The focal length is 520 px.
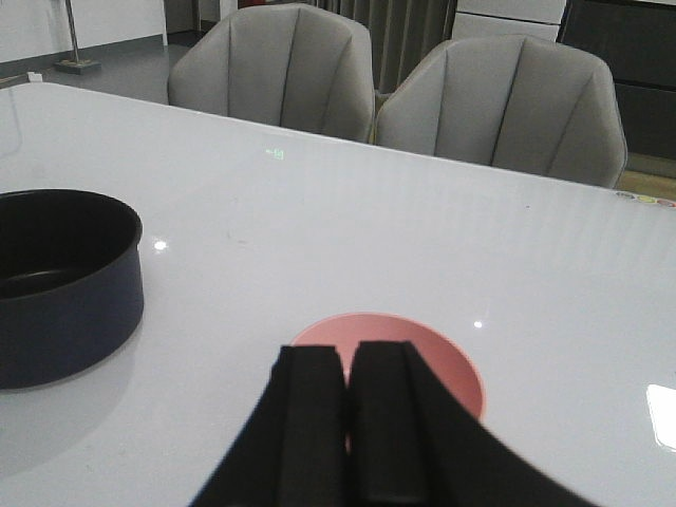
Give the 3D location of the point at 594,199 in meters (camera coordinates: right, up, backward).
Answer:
(0.383, 0.062, -0.774)

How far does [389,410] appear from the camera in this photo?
0.283 feet

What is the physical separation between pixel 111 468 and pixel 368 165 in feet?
1.97

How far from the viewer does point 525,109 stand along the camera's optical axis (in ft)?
3.52

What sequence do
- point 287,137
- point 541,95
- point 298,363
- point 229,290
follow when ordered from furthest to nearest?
point 541,95 > point 287,137 > point 229,290 > point 298,363

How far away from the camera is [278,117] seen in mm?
1253

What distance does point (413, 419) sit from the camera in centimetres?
8.5

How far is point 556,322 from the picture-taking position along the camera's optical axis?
50.7 centimetres

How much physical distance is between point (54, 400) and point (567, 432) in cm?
37.5

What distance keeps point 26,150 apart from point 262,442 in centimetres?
84.3

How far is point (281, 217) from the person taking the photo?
65.6cm

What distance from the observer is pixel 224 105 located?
1.23 metres

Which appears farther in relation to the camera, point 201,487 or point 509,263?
point 509,263

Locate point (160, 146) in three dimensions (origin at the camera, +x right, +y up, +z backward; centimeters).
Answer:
(-27.9, 15.2, -83.4)

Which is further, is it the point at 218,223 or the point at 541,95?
the point at 541,95

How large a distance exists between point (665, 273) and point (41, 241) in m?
0.66

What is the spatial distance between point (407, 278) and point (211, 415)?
10.13 inches

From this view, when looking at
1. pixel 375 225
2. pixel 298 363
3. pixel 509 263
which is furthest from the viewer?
pixel 375 225

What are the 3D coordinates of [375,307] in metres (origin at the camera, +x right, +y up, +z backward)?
(0.039, -0.064, -0.503)

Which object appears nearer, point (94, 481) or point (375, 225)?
point (94, 481)

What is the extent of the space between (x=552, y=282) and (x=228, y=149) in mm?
532

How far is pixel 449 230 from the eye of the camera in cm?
65.5

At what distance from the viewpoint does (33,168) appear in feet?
2.38
